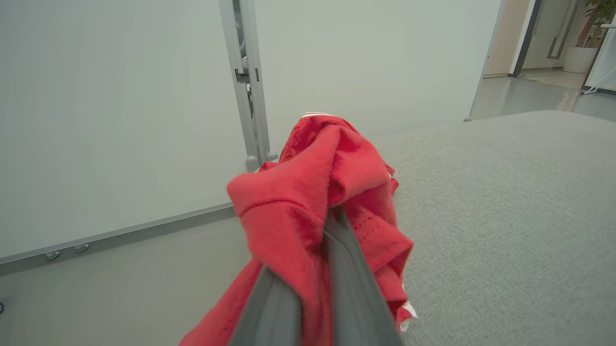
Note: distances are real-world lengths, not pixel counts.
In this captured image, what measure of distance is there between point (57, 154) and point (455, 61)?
1.26 m

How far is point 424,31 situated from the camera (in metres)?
0.76

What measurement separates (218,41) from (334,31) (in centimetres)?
31.7

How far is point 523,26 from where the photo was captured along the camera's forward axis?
2.60 meters

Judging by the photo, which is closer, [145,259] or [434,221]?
[434,221]

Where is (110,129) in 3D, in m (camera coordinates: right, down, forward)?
(-0.497, -0.107, 0.576)

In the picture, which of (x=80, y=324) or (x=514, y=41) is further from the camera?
(x=514, y=41)

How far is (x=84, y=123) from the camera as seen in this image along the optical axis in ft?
1.80

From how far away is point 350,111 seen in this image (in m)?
0.80

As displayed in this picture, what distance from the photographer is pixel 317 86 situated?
0.72 metres

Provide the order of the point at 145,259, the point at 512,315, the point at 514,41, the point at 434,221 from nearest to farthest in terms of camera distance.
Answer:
the point at 512,315 → the point at 434,221 → the point at 145,259 → the point at 514,41

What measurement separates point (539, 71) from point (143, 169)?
4.59 m

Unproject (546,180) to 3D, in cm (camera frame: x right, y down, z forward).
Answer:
(34.9, 1.3, 33.1)

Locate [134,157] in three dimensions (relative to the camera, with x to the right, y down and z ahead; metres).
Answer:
(-0.470, -0.039, 0.627)

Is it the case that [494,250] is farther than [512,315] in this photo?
Yes

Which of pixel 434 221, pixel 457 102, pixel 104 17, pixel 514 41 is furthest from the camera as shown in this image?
pixel 514 41

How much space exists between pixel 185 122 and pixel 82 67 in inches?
9.43

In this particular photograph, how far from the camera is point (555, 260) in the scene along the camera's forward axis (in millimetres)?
224

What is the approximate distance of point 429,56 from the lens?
2.649 feet

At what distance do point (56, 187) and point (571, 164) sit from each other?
111.8 cm

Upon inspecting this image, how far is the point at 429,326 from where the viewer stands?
0.612 ft

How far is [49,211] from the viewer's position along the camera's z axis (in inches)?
23.70

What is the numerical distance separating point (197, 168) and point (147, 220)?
234mm
